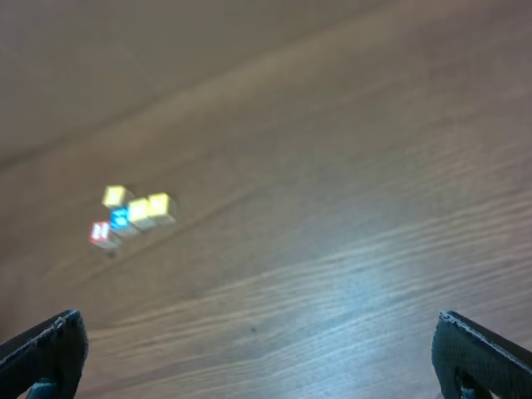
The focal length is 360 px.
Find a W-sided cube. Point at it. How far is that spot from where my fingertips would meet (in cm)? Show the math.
Where the fingertips would meet: pixel (256, 329), depth ≈ 9.5 cm
W-sided cube: pixel (123, 228), depth ≈ 51.5 cm
Ahead = object depth - fingertip depth = 51.5 - 9.5 = 42.0 cm
Right of the fingertips ≈ -19.1 cm
Down from the fingertips ≈ 1.0 cm
Distance = √(ahead² + right² + down²) = √(42.0² + (-19.1)² + 1.0²) = 46.1 cm
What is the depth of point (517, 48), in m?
0.473
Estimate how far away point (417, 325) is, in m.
0.370
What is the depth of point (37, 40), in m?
0.516
